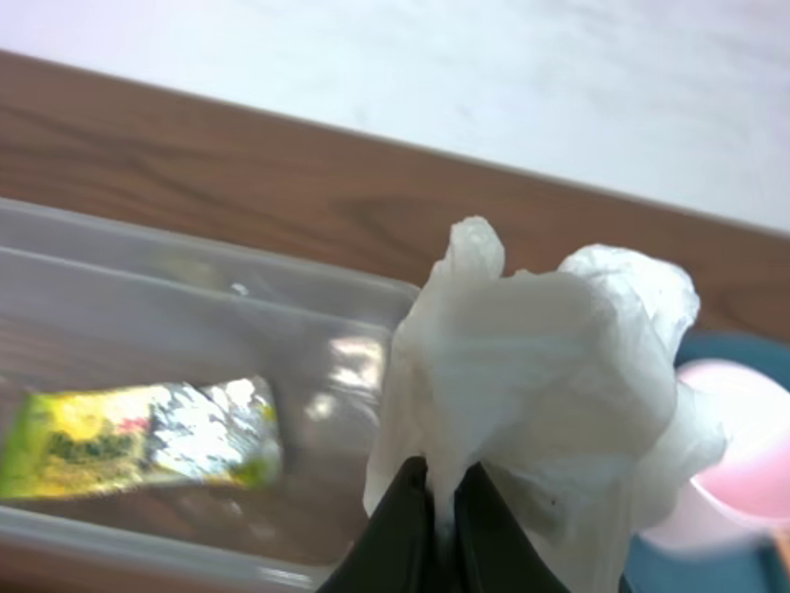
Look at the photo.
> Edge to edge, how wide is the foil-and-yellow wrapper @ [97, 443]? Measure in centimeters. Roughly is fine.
5 cm
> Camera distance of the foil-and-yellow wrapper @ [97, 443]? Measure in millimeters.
267 mm
